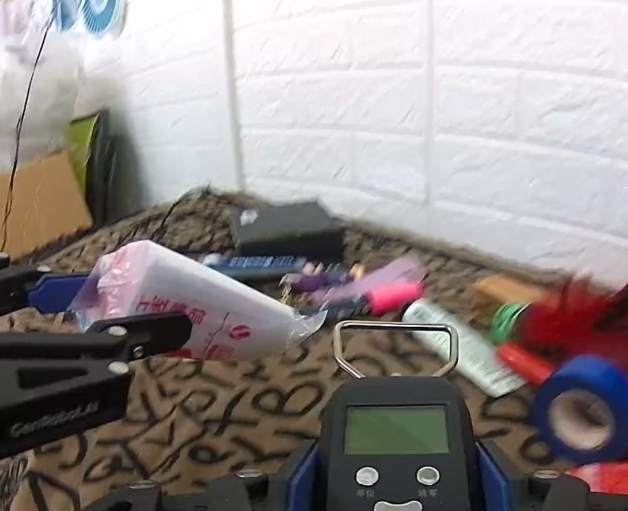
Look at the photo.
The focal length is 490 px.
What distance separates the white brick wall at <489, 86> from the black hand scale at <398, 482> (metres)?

0.396 m

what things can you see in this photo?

digital scale, wrapped white package, blue tape roll, white tube, black box, pink and red items, cardboard, patterned cloth, white brick wall

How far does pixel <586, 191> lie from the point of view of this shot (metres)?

0.372 m

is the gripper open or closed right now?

it's partly open, with its jaws around a white package in clear plastic.

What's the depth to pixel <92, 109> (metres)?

0.890 m

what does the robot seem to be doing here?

it seems to be picking up or moving a plastic-wrapped white package with one arm, while a digital scale sits at the other.

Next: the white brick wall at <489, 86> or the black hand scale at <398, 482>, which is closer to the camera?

the black hand scale

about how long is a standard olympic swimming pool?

50 meters

